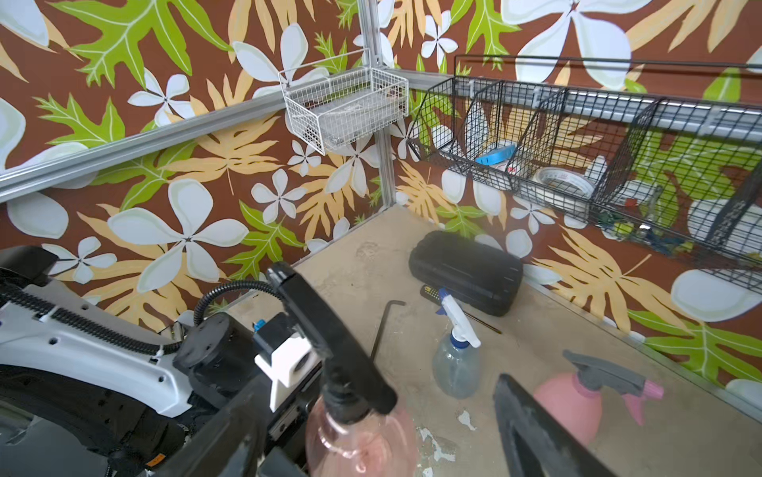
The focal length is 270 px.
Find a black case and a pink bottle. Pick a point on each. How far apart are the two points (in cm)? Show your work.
Black case: at (480, 274), depth ≈ 59.6 cm
Pink bottle: at (567, 394), depth ≈ 36.1 cm
Difference across the image ≈ 12.6 cm
Depth difference = 59.6 - 36.1 = 23.5 cm
Distance = √(difference across the image² + depth difference²) = √(12.6² + 23.5²) = 26.7 cm
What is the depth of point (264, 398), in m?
0.092
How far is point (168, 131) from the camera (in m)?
0.505
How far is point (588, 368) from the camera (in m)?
0.327
